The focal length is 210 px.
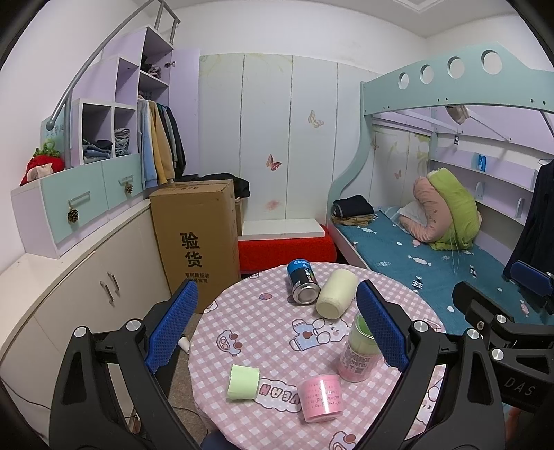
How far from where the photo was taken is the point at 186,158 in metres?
1.511

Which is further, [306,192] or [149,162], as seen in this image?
[306,192]

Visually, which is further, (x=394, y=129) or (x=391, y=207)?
(x=391, y=207)

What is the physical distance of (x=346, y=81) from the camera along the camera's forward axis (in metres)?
1.458

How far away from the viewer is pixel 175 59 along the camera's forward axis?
1.179 m

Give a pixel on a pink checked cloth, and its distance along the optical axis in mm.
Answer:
(277,332), 391 mm

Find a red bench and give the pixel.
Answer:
(287, 251)

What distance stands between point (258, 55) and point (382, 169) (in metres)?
1.488

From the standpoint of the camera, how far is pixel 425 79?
0.776 meters

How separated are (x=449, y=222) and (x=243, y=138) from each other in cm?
168.6

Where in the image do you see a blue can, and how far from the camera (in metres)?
(303,280), 0.459 metres

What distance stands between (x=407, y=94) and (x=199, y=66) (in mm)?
1555

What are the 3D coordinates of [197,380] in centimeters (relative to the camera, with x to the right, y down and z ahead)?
(-13.5, 26.9, 26.9)

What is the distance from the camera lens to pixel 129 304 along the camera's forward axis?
0.745 meters

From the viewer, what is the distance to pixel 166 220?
1033mm

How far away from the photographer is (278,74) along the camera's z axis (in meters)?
1.409

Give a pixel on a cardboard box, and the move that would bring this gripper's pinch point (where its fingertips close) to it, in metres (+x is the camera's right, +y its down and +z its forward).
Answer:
[197, 239], offset (-0.428, 0.055, 0.959)

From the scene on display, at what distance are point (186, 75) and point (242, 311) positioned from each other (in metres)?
1.705

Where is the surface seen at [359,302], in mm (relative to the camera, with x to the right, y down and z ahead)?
(45, 43, 104)

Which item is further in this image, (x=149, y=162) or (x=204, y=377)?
(x=149, y=162)

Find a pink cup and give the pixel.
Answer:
(320, 398)

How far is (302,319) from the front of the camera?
1.401ft

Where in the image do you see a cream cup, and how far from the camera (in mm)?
(337, 293), 411 mm
